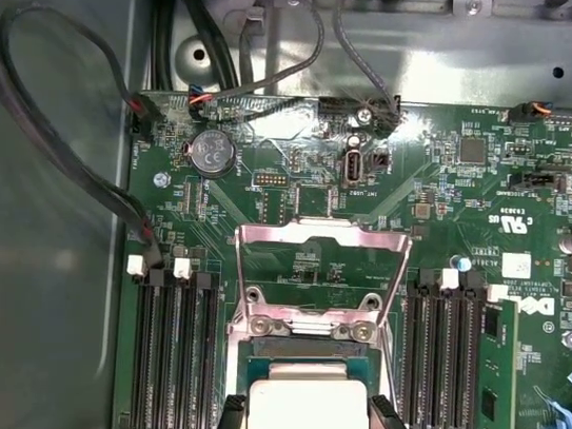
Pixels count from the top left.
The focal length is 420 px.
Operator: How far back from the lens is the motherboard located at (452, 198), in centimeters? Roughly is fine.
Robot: 20 centimetres
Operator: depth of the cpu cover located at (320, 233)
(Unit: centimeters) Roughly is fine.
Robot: 14 centimetres
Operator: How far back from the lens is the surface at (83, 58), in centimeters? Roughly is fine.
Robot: 16 centimetres
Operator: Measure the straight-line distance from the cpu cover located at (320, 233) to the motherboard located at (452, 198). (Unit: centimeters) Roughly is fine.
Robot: 9 centimetres
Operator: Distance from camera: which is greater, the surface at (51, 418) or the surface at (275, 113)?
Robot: the surface at (275, 113)
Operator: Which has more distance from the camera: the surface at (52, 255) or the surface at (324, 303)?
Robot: the surface at (324, 303)
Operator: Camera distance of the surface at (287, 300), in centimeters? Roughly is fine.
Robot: 19 centimetres
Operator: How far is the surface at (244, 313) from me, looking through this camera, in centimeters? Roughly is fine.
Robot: 19 centimetres
